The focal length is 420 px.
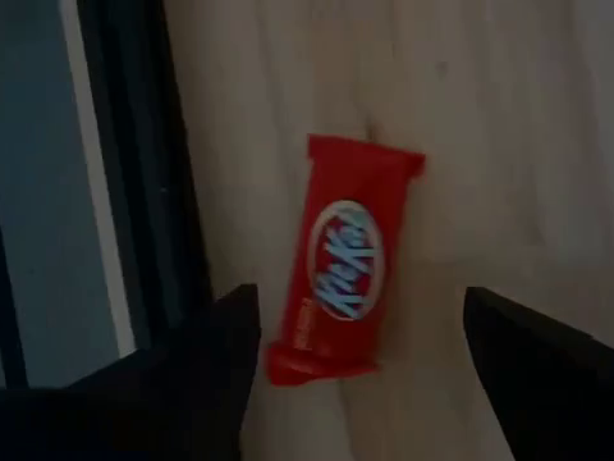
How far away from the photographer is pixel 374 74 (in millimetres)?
127

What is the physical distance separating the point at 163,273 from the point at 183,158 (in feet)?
0.125

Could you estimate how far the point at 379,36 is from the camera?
0.126m

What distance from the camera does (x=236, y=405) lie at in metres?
0.084

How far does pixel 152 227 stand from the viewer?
0.128m

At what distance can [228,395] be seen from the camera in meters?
0.079

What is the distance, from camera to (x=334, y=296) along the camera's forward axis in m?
0.120

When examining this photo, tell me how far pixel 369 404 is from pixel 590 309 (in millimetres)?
71

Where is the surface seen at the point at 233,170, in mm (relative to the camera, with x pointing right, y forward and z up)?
(-24, 139, 20)

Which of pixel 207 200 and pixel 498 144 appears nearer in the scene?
pixel 498 144

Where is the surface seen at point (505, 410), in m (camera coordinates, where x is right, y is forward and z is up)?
(0.043, 0.085, -0.039)

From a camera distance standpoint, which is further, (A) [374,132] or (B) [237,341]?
(A) [374,132]

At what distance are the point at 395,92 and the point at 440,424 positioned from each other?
4.04 inches

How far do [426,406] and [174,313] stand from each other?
0.082 meters

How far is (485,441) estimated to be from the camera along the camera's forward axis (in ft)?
0.394

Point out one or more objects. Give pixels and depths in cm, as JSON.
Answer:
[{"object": "red-wrapped KitKat bar", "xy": [339, 261], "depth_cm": 12.0}]

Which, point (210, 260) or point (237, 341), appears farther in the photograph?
point (210, 260)

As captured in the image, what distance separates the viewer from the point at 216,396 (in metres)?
0.074
